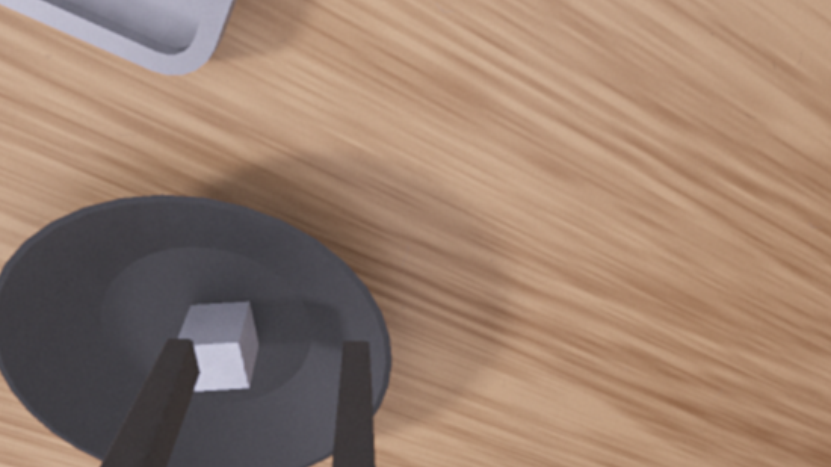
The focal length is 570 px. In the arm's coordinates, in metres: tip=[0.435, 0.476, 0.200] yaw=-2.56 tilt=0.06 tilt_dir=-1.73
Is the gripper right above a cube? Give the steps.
Cube: at (222, 343)
Where the gripper would land: (316, 113)
Offset right in the picture: about -0.041 m
Offset up in the picture: about -0.090 m
Picture right, in the arm's axes = (cos(yaw), sin(yaw)) = (cos(-2.56), sin(-2.56)) = (-0.836, -0.549)
Picture up, in the arm's axes = (-sin(yaw), cos(yaw)) = (0.549, -0.836)
Move = offset right * picture right + offset up * picture up = -0.041 * (-0.836, -0.549) + (-0.090) * (0.549, -0.836) = (-0.015, 0.098) m
New position = tip + move = (0.435, 0.476) + (-0.015, 0.098) = (0.420, 0.574) m
Distance to move = sqrt((-0.015)^2 + 0.098^2) = 0.099 m
Lined up (within 0.02 m)? 0.099 >= 0.02, so no
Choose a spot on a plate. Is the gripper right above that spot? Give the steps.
Plate: at (139, 293)
Where the gripper would land: (316, 113)
Offset right in the picture: about -0.084 m
Offset up in the picture: about -0.085 m
Picture right, in the arm's axes = (cos(yaw), sin(yaw)) = (cos(-2.56), sin(-2.56)) = (-0.836, -0.549)
Picture up, in the arm's axes = (-sin(yaw), cos(yaw)) = (0.549, -0.836)
Move = offset right * picture right + offset up * picture up = -0.084 * (-0.836, -0.549) + (-0.085) * (0.549, -0.836) = (0.024, 0.117) m
New position = tip + move = (0.435, 0.476) + (0.024, 0.117) = (0.459, 0.593) m
Distance to move = sqrt(0.024^2 + 0.117^2) = 0.119 m
Lined up (within 0.02 m)? 0.119 >= 0.02, so no
